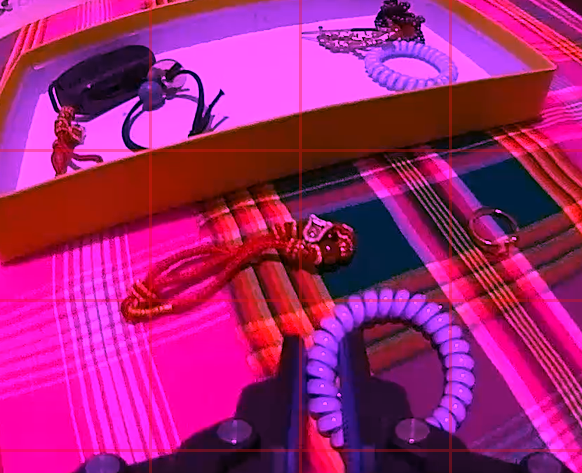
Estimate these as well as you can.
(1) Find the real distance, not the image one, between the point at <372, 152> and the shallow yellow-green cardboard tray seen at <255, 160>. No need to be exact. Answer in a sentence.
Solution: A straight line from the point at <372, 152> to the shallow yellow-green cardboard tray seen at <255, 160> would be 5 centimeters long.
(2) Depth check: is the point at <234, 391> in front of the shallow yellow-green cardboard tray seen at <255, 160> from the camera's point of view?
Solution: yes
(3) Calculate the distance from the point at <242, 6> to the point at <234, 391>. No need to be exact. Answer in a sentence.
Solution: As the crow flies, the point at <242, 6> to the point at <234, 391> is 24 centimeters.
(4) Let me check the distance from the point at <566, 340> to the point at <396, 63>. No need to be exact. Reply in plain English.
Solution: Straight-line distance, the point at <566, 340> to the point at <396, 63>: 18 centimeters.
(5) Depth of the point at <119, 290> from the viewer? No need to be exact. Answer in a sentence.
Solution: The distance from the camera to the point at <119, 290> is 14 centimeters.
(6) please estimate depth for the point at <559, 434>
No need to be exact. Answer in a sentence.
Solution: The point at <559, 434> has a depth from the camera of 11 centimeters.
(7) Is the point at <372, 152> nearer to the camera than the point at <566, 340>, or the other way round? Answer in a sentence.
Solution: Of the point at <566, 340> and the point at <372, 152>, the camera is closer to the point at <566, 340>.
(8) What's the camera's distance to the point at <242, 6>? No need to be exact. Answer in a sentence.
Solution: The depth at the point at <242, 6> is 25 centimeters.
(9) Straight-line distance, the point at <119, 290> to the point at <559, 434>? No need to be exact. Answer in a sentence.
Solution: The 3D distance between the point at <119, 290> and the point at <559, 434> comes to 16 centimeters.
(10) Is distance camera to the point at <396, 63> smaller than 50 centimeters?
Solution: yes
